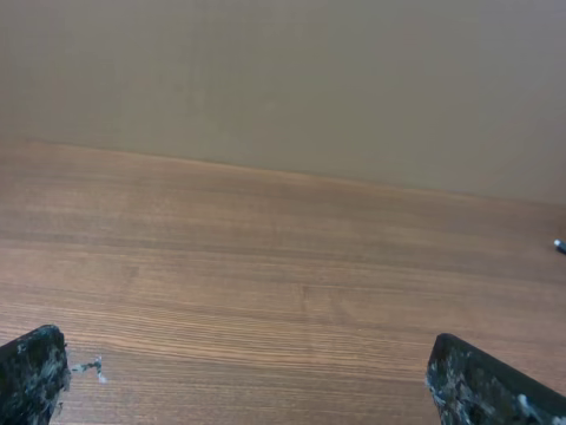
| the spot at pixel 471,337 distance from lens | 37 centimeters |
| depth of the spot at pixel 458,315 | 39 centimeters |
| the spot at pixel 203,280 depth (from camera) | 37 centimeters |
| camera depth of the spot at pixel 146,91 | 56 centimeters |
